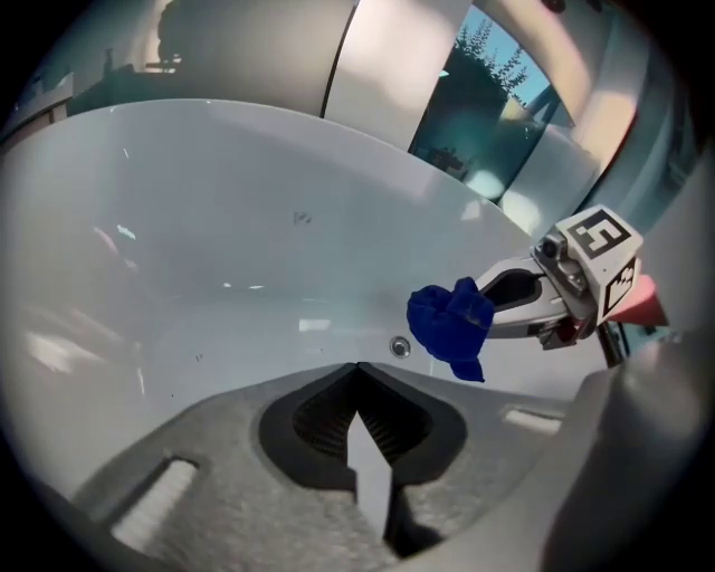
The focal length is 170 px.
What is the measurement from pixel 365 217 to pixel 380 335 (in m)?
0.329

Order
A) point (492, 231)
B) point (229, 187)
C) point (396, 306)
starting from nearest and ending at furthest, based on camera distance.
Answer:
point (229, 187) < point (492, 231) < point (396, 306)

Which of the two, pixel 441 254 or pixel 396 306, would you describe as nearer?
pixel 441 254

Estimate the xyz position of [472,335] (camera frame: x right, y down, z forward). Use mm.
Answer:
(101, 47, 131)

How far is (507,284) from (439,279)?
0.326 meters

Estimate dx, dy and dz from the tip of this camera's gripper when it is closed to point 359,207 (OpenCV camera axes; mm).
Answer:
(-6, -228, 255)

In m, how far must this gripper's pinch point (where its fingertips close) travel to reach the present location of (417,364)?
0.427

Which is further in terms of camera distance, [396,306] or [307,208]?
[396,306]

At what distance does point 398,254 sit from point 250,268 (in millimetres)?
400

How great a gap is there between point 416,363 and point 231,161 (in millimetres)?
672

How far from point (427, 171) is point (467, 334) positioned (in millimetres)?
353

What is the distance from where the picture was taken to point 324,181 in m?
0.317

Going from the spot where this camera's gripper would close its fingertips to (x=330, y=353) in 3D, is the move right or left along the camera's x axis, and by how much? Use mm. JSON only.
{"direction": "left", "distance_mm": 81}

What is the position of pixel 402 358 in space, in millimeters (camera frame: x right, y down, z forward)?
(129, 217, 461)

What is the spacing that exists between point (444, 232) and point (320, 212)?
0.319m

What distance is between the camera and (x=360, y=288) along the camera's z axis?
50.2 cm

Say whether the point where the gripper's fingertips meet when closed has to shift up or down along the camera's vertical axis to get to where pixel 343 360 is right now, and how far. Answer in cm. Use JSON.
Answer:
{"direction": "down", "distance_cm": 14.6}

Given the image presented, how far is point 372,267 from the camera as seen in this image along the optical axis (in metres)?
0.473

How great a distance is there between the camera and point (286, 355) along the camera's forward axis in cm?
37.7

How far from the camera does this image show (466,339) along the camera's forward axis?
0.138m

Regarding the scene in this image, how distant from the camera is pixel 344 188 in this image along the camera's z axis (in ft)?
1.090

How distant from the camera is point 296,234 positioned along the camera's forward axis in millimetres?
381

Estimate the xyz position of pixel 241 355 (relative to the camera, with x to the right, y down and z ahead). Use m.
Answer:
(-0.280, 0.174, 0.341)

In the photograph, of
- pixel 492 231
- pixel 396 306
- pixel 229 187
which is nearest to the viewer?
pixel 229 187

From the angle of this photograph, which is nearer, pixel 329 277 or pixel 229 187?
pixel 229 187

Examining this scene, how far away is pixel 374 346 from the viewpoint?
459 mm

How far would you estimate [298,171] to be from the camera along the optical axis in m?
0.293
